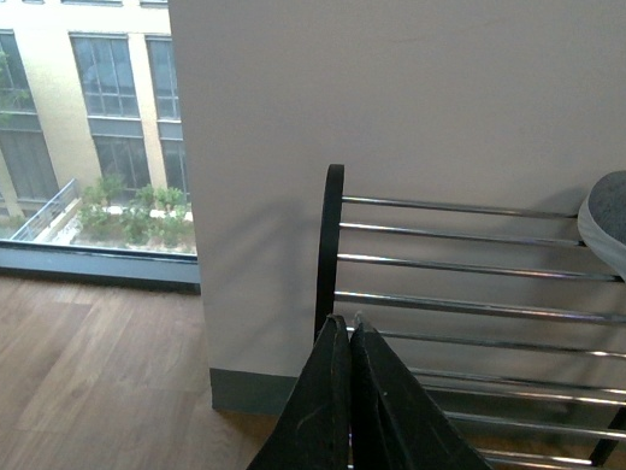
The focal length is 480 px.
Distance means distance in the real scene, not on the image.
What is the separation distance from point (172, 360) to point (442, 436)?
38.32 inches

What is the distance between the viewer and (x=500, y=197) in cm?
56.7

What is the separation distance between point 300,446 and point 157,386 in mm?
931

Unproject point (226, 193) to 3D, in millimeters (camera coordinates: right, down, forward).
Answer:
(-108, -52, 600)

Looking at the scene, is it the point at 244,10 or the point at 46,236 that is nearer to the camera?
the point at 244,10

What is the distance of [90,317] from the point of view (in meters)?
1.063

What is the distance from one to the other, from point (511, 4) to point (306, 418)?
0.500 m

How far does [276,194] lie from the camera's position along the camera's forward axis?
0.593 m

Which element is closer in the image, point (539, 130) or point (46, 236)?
point (539, 130)

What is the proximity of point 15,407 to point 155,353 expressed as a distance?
26.0 centimetres

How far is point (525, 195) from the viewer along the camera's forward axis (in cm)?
56.2

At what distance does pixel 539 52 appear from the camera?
0.481 m

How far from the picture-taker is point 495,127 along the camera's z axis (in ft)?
1.726

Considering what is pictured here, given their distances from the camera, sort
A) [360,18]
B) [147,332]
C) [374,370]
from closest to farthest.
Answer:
[374,370] < [360,18] < [147,332]

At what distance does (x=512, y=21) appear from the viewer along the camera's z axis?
467 millimetres

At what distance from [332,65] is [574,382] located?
1.832 ft

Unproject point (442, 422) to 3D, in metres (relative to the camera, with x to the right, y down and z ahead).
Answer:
(0.018, 0.026, 0.068)

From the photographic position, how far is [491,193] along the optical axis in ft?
1.854

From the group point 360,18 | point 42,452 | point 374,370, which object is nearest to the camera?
point 374,370

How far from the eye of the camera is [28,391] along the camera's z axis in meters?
0.888

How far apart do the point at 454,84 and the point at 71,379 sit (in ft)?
2.813

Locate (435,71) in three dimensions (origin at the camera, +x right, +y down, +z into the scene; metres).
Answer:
(0.127, -0.170, 0.501)

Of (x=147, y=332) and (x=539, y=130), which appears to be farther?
(x=147, y=332)
